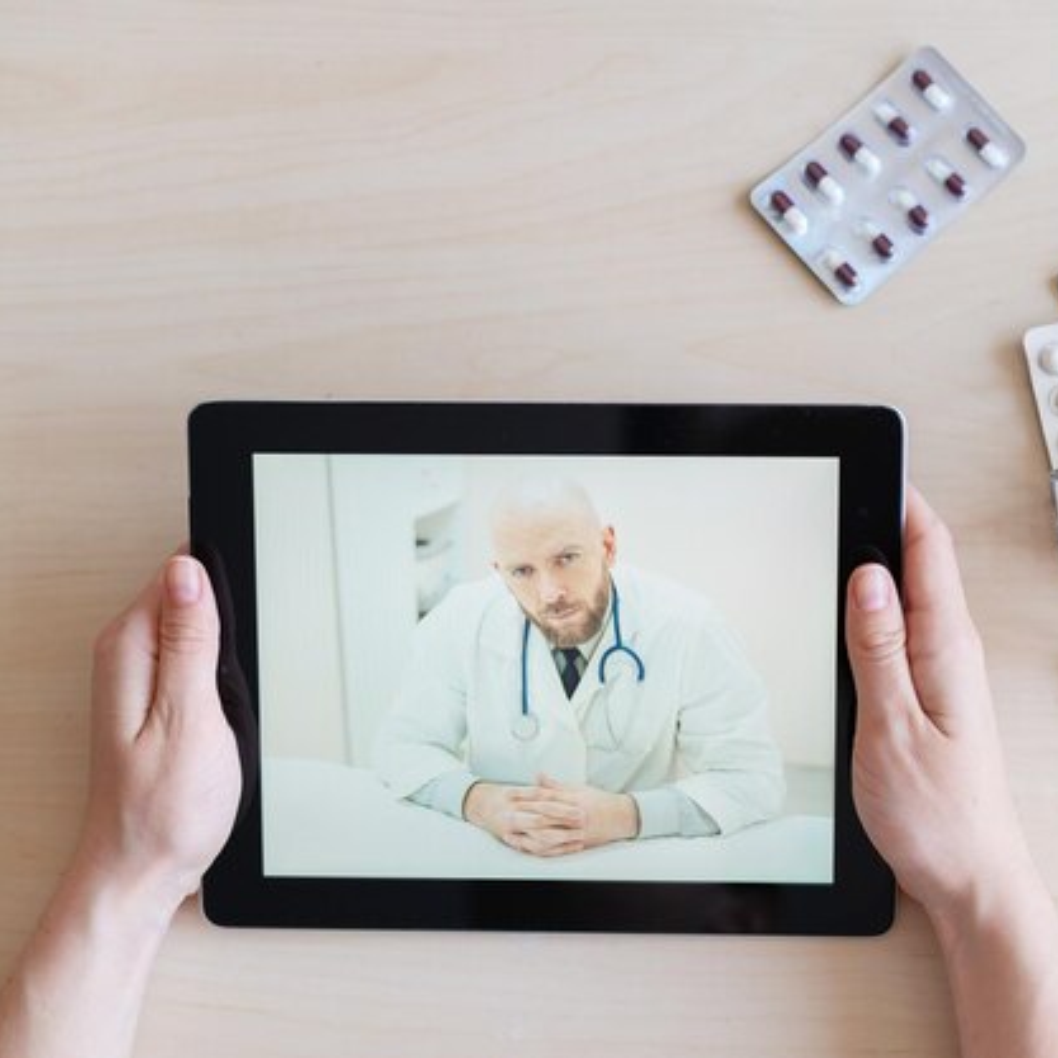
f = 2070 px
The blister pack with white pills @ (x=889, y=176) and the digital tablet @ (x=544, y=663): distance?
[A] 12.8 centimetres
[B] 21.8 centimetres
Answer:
[B] 21.8 centimetres
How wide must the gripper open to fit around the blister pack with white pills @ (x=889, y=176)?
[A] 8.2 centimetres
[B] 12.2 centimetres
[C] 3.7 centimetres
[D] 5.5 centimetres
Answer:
[D] 5.5 centimetres
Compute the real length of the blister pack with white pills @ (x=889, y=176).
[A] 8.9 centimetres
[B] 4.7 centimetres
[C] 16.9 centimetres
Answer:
[A] 8.9 centimetres
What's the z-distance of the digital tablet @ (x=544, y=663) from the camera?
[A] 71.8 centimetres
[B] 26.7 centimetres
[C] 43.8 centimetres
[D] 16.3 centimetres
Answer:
[A] 71.8 centimetres
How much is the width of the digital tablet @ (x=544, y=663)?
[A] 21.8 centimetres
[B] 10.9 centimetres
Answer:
[A] 21.8 centimetres
